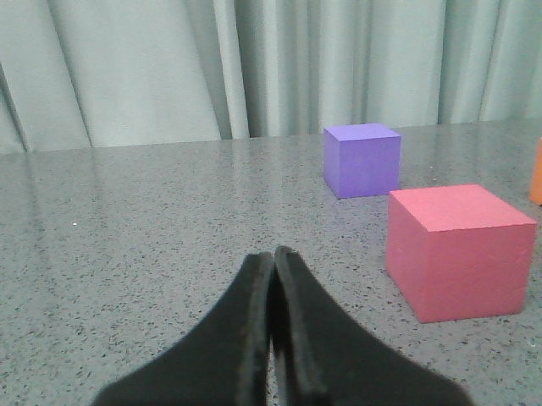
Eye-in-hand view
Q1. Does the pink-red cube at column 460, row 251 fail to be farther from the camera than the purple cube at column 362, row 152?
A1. yes

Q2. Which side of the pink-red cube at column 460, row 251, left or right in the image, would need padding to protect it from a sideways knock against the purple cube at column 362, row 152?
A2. left

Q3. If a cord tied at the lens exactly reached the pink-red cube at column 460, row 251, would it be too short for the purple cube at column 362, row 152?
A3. yes

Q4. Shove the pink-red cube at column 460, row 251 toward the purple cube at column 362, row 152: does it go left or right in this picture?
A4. left

